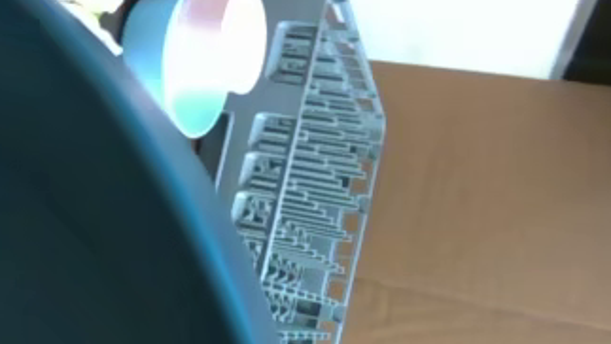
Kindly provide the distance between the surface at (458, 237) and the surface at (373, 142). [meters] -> 0.229m
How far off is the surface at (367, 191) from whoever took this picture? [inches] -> 42.8in
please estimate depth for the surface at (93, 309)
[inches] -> 4.7in
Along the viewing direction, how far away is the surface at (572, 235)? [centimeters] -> 106.9cm
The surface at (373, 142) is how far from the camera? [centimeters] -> 110.4cm
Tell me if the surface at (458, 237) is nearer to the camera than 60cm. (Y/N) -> N
